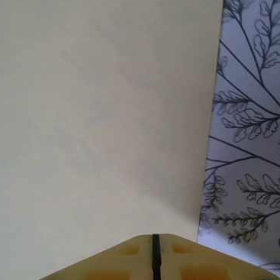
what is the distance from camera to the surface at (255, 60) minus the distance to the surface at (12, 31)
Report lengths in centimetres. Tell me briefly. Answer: Something like -6.0cm.
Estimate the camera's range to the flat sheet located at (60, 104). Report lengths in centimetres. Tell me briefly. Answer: 13.2cm.
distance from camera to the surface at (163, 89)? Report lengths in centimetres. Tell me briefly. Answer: 9.9cm from the camera.
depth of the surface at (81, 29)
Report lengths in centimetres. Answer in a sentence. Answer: It's about 11.4cm away.
